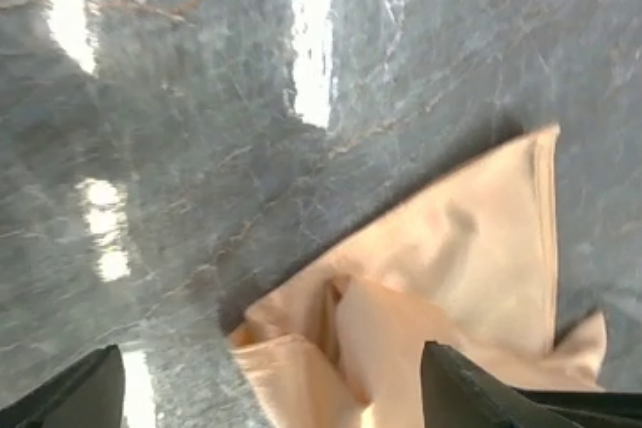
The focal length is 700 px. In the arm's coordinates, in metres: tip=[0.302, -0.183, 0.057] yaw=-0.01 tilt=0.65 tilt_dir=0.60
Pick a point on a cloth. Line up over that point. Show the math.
Cloth: at (455, 269)
Going straight down, the gripper lands at: (175, 268)
Gap right in the image: about 0.110 m
Gap up in the image: about -0.036 m
Image right, in the arm's axes = (cos(yaw), sin(yaw)) = (cos(-0.01), sin(-0.01)) = (1.000, -0.010)
Image up, in the arm's axes = (-sin(yaw), cos(yaw)) = (0.010, 1.000)
Move = gap right * image right + gap up * image up = 0.110 * (1.000, -0.010) + (-0.036) * (0.010, 1.000) = (0.110, -0.037) m
New position = tip + move = (0.302, -0.183) + (0.110, -0.037) = (0.412, -0.220) m
Distance to move = sqrt(0.110^2 + (-0.037)^2) = 0.116 m
Lined up before the move (within 0.02 m)? 0.116 >= 0.02, so no
